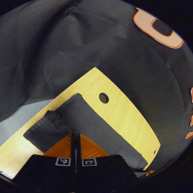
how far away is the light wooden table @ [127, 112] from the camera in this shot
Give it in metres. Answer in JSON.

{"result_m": 0.431}

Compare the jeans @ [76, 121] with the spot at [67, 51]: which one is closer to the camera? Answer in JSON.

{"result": "jeans @ [76, 121]"}

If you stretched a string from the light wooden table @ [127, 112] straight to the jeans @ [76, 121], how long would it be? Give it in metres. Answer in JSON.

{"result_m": 0.286}

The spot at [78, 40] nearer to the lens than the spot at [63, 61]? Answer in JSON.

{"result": true}

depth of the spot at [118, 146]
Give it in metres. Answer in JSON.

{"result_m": 0.301}

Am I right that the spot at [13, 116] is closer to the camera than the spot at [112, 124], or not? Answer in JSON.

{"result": false}

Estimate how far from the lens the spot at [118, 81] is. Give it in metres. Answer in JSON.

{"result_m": 0.541}

